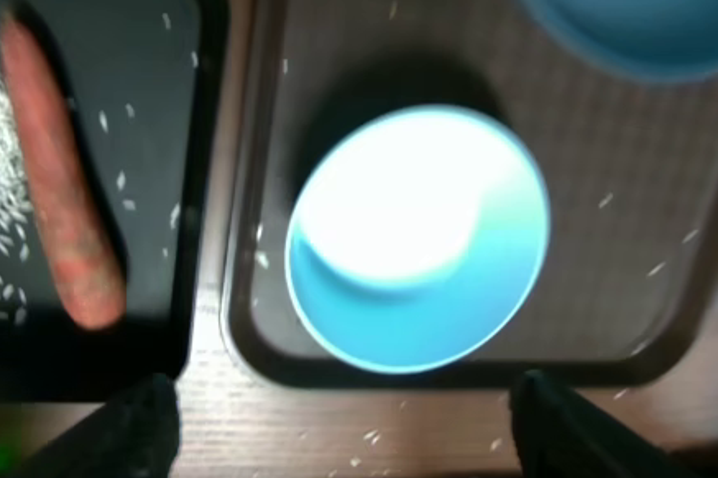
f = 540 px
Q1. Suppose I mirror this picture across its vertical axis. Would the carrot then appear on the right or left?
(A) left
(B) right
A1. B

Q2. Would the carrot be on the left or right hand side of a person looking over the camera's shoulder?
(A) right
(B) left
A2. B

